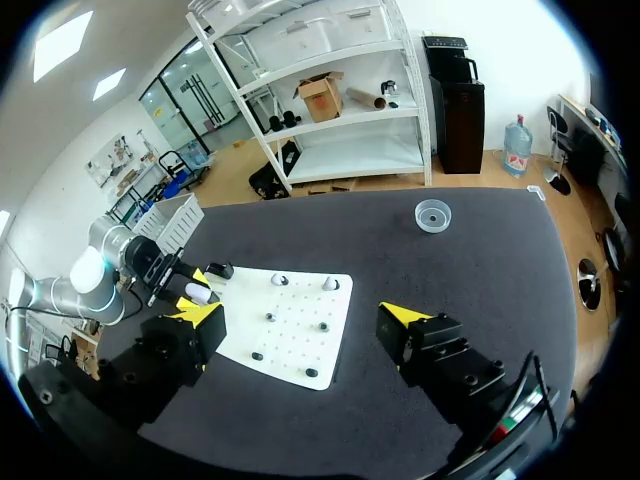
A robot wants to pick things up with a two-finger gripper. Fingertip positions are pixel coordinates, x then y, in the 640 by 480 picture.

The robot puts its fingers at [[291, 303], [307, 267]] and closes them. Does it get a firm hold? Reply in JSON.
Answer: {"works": false, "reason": "misses"}

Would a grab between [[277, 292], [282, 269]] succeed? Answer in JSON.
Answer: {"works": true}

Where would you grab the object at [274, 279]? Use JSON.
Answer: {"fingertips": [[276, 290], [283, 271]]}

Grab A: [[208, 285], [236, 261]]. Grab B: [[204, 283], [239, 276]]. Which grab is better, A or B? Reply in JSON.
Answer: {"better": "A", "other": "slips"}

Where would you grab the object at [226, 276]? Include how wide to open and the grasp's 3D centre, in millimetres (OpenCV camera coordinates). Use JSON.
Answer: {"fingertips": [[206, 276], [241, 271]], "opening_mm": 90, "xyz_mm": [-160, 77, 371]}

